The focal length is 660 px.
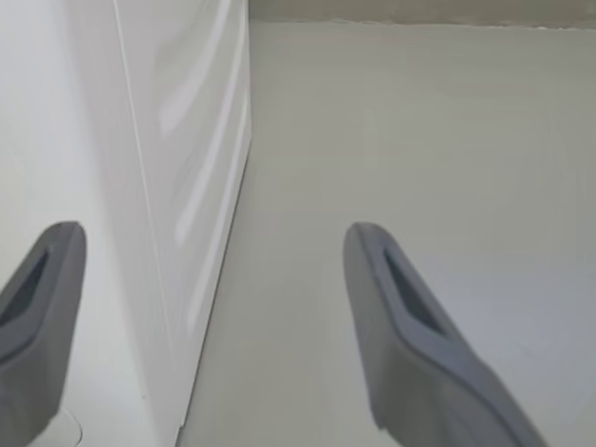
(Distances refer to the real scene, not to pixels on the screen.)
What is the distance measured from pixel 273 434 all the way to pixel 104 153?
306 mm

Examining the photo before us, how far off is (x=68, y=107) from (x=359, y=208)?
1.517ft

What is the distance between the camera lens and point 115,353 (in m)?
0.356

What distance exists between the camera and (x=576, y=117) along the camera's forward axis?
790 millimetres

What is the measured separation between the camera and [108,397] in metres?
0.389

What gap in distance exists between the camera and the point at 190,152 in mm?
431

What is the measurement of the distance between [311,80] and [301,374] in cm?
42.6

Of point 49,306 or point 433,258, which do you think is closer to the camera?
point 49,306

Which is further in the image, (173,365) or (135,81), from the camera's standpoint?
(173,365)

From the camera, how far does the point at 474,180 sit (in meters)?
0.710

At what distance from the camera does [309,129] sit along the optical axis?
2.519 feet

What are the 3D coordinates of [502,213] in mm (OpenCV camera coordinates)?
(197, -11, 676)

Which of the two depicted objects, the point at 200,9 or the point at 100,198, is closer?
the point at 100,198

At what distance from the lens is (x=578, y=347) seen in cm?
56.8

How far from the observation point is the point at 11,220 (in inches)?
11.30

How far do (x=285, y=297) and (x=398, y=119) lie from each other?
0.296 m

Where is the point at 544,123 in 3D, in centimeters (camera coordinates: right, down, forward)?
(27.8, -11.5, 78.2)

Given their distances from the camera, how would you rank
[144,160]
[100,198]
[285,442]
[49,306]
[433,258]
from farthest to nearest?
[433,258]
[285,442]
[144,160]
[100,198]
[49,306]

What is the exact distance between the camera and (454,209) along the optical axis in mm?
681

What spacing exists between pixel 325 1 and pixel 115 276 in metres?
0.720

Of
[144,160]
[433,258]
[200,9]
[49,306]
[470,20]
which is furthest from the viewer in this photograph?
[470,20]

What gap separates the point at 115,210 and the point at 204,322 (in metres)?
0.269

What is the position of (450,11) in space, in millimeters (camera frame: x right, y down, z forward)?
(215, -297, 932)
